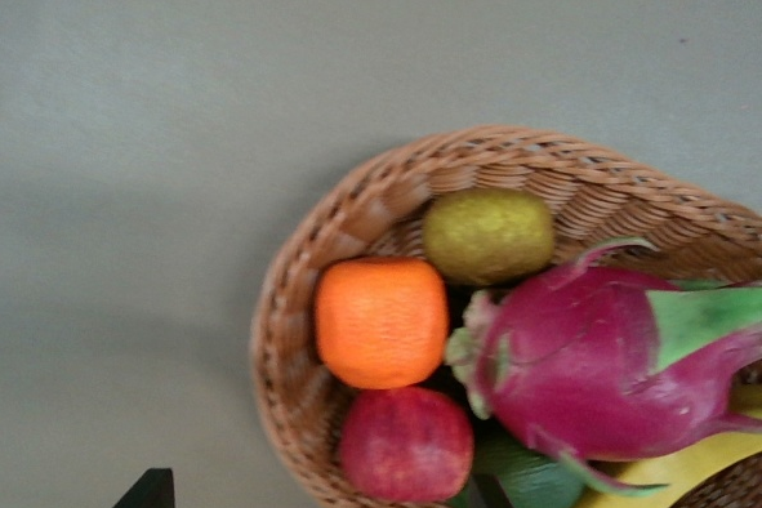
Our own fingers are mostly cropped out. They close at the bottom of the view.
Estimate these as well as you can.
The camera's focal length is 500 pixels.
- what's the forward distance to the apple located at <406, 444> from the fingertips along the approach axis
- Close to 8.6 cm.
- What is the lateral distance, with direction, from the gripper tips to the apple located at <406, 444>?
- 3.7 cm to the right.
